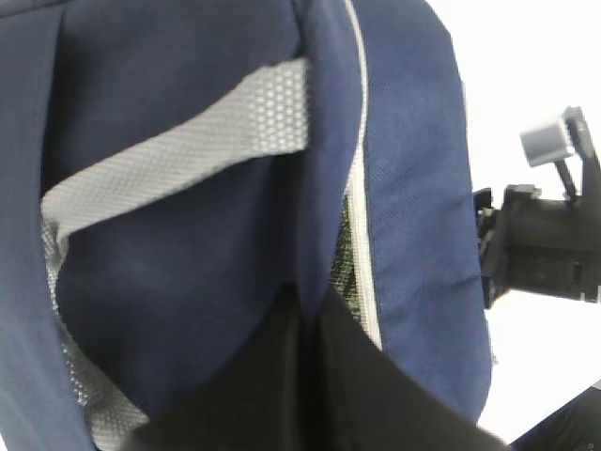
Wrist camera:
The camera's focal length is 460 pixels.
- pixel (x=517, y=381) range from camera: 54.5 cm
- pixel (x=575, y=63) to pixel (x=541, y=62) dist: 7.1 cm
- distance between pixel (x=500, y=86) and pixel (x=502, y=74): 1.3 cm
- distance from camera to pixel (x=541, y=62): 51.6 cm
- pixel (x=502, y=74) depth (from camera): 48.4 cm
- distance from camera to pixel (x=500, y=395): 53.0 cm
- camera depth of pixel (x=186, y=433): 5.7 cm
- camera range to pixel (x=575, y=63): 55.3 cm
